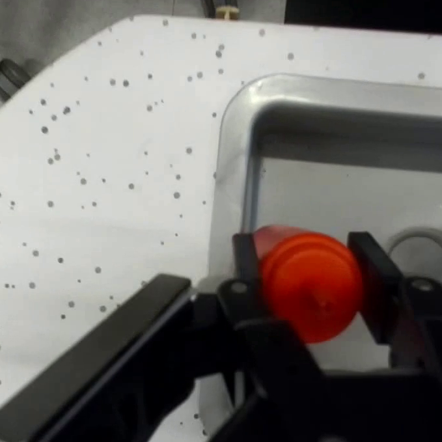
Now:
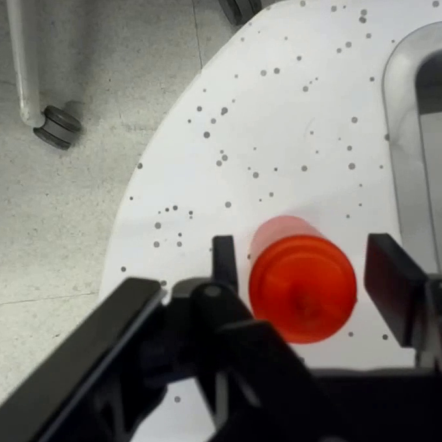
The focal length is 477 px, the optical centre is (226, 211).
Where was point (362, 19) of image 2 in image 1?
[218, 53]
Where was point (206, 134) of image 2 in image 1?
[44, 129]
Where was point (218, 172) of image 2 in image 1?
[47, 169]
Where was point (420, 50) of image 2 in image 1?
[263, 97]
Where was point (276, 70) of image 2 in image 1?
[125, 83]
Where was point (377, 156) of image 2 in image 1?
[203, 191]
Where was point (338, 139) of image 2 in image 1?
[170, 166]
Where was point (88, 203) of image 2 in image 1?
hidden
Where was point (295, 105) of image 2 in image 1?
[136, 121]
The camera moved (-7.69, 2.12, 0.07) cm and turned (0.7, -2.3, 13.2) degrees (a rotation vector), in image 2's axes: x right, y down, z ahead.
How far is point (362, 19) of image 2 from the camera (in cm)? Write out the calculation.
Same point in image 1: (218, 53)
Lens distortion: small
Without the rotation = (218, 53) rotated by (-0.7, 2.3, -13.2) degrees = (202, 63)
Parallax in x = 202 - 362 = -160 px
Pixels from centre = 202 - 226 = -24 px
Depth = (focal length · move right - pixels from centre · move ahead) / parallax = (477 · (-7.69) - (-24) · 0.07) / (-160) = (-3668.13 - (-1.68)) / (-160) = -3666.45 / (-160) = 22.9 cm
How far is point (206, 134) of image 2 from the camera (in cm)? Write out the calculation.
Same point in image 1: (44, 129)
Lens distortion: small
Without the rotation = (44, 129) rotated by (-0.7, 2.3, -13.2) degrees = (53, 177)
Parallax in x = 53 - 206 = -153 px
Pixels from centre = 53 - 226 = -173 px
Depth = (focal length · move right - pixels from centre · move ahead) / parallax = (477 · (-7.69) - (-173) · 0.07) / (-153) = (-3668.13 - (-12.11)) / (-153) = -3656.02 / (-153) = 23.9 cm
